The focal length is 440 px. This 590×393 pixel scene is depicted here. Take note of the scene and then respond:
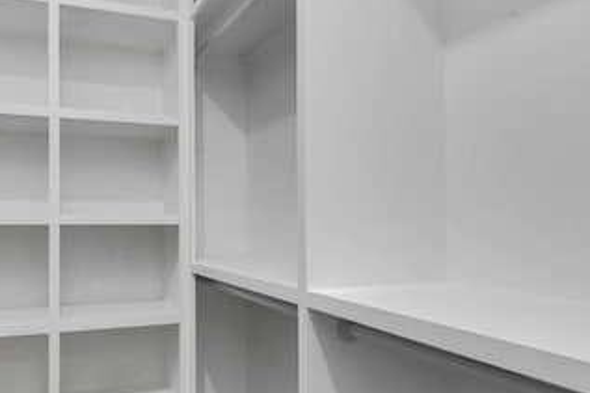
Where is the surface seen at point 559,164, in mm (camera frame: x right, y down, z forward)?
(423, -50, 871)

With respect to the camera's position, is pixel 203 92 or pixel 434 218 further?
pixel 203 92

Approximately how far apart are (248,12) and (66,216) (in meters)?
0.91

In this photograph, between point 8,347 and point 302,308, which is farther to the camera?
point 8,347

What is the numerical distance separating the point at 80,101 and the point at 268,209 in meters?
0.87

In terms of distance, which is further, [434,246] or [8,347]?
[8,347]

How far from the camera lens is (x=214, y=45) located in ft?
5.65

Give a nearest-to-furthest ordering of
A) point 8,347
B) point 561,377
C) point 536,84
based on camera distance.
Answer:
1. point 561,377
2. point 536,84
3. point 8,347

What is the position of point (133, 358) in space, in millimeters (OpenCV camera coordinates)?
(-678, 672, 1669)

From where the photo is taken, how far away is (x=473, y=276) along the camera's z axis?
3.23 feet

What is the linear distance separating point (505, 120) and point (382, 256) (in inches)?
13.4

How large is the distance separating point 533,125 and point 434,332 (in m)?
0.46

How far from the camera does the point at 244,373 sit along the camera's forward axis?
186cm

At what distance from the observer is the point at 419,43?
104cm

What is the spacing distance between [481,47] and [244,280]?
731mm

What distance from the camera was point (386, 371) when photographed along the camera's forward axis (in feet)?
3.22

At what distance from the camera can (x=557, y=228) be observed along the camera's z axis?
0.87m

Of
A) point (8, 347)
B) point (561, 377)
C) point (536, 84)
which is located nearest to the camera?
point (561, 377)

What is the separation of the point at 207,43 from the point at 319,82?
959 millimetres

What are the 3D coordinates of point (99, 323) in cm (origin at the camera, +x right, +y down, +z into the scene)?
(-68, 44, 137)

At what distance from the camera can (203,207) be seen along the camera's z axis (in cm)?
175

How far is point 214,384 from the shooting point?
177cm

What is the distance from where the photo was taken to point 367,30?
979 mm
